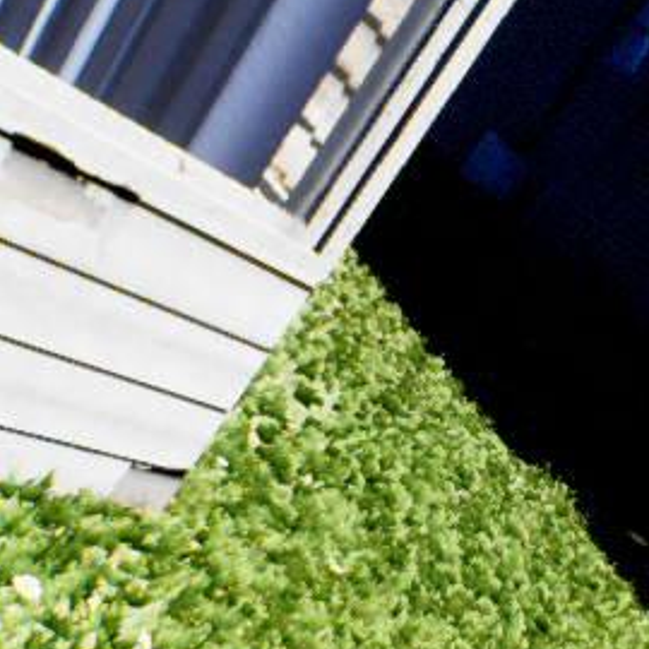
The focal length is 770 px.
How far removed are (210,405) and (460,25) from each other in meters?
1.26

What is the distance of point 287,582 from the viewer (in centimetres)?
251

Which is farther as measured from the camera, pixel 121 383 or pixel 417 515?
pixel 417 515

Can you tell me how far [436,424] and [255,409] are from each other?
1796 mm

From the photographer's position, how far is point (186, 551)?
2406mm

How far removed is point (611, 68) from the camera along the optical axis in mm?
14423

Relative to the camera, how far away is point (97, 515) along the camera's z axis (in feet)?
7.74

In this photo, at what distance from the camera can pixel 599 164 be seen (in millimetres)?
13750

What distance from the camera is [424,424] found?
468cm

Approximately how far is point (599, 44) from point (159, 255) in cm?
1492

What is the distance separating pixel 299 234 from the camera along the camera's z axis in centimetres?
227

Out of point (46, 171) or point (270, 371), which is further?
point (270, 371)

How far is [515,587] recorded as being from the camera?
12.2 feet

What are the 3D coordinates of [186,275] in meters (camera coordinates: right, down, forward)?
(-0.33, -0.11, 2.18)

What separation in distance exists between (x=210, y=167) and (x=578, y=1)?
1585 cm

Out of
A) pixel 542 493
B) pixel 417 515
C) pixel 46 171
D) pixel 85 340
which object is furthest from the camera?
pixel 542 493

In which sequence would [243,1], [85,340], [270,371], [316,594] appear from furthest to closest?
[270,371], [316,594], [243,1], [85,340]

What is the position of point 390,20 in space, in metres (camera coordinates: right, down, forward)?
(0.29, -1.15, 3.21)

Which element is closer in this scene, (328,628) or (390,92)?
(390,92)

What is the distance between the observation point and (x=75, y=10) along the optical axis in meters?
2.30

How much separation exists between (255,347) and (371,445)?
1572 mm

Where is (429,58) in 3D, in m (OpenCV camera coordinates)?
(0.29, -0.68, 2.14)

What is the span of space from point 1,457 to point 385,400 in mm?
2668
